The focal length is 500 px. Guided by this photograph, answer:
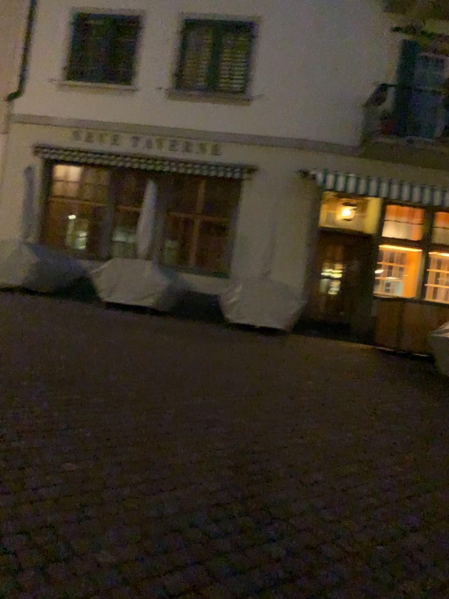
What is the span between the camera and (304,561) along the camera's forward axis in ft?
7.10

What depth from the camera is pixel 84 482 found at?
2541 millimetres

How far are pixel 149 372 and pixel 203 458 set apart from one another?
1.89 m

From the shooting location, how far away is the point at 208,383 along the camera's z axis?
4.77 metres

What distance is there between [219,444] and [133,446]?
0.59 metres

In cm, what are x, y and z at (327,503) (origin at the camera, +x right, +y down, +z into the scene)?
(57, 115, 272)

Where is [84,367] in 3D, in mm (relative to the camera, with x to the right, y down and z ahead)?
(-1277, 681, 4559)

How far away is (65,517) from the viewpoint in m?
2.21

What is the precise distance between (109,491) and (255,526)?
0.74 meters

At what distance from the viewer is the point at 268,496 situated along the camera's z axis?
2705mm

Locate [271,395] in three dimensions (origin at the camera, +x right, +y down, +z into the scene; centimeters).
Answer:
(45, 96, 468)

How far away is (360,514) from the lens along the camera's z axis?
2.64m

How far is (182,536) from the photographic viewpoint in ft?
7.25

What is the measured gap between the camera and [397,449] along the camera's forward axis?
12.3 feet

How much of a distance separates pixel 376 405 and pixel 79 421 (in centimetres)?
290

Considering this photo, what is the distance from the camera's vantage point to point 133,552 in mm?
2047
